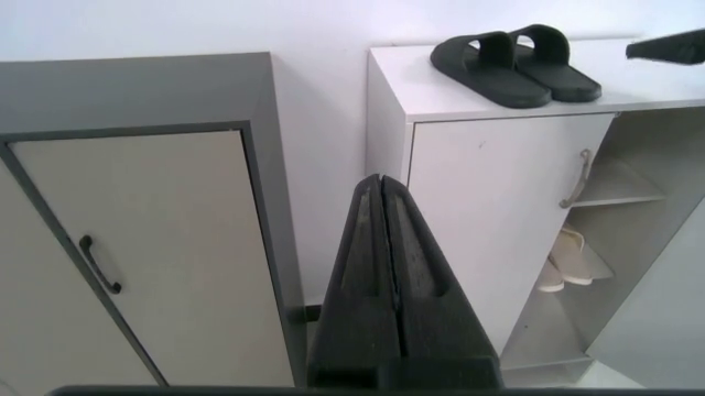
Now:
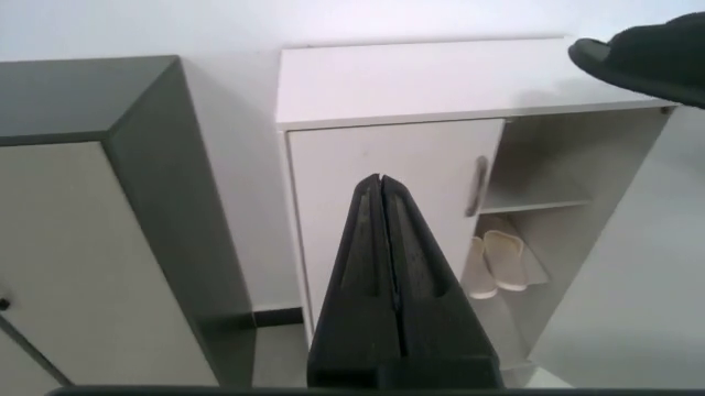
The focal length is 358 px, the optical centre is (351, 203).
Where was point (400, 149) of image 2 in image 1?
[514, 142]
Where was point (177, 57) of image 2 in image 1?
[269, 54]
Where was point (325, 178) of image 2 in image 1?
[440, 169]
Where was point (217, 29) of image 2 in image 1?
[310, 27]
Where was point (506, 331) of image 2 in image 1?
[560, 326]
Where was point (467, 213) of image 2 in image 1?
[561, 205]
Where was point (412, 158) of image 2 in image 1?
[523, 151]
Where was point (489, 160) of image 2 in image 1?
[593, 153]
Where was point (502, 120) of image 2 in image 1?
[614, 114]
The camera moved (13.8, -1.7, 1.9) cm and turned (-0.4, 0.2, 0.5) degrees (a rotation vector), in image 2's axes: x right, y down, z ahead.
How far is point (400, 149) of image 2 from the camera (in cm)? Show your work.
Same point in image 1: (514, 142)
Lens distortion: small
With the camera's turn undone = (514, 142) rotated by (0.4, -0.2, -0.5) degrees = (512, 138)
Disparity in x = 512 - 400 = 112 px
Pixels from centre = 512 - 351 = 161 px
Depth = (focal length * move right - pixels from centre * move ahead) / disparity = (358 * 13.8 - 161 * 1.9) / 112 = (4940.4 - 305.9) / 112 = 4634.5 / 112 = 41.4 cm
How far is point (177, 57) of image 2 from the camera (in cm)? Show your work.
Same point in image 1: (269, 54)
Lens distortion: small
With the camera's turn undone = (269, 54) rotated by (0.4, -0.2, -0.5) degrees = (266, 52)
Disparity in x = 266 - 177 = 89 px
Pixels from centre = 266 - 351 = -85 px
Depth = (focal length * move right - pixels from centre * move ahead) / disparity = (358 * 13.8 - (-85) * 1.9) / 89 = (4940.4 - (-161.5)) / 89 = 5101.9 / 89 = 57.3 cm
